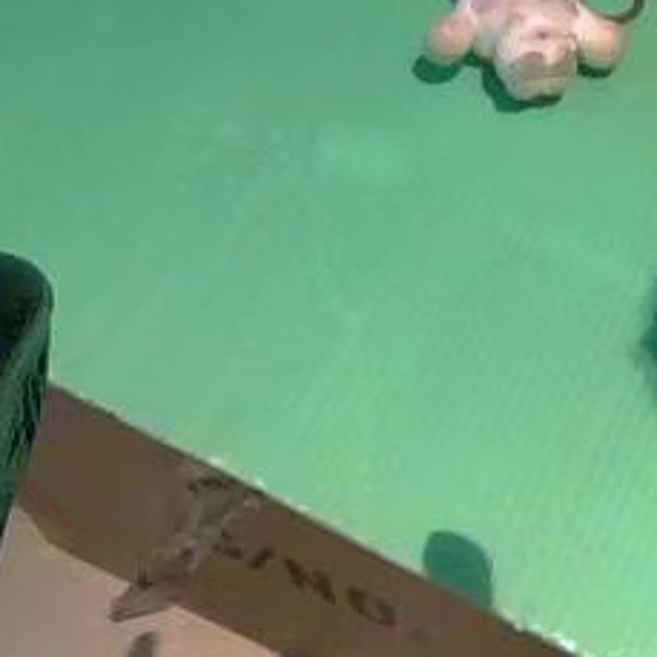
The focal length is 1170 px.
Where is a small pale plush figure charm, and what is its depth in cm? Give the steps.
Position in the image: (520, 21)
Endpoints: (454, 3), (603, 70)
Size in pixels = √((603 − 454)² + (70 − 3)²) = 163 px
Real size ≈ 4.5 cm
Depth = focal length × real size / size in pixels = 1170 × 4.5 / 163 = 32.3 cm
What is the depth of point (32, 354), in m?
0.10
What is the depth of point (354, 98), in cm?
32.3
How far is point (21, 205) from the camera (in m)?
0.31
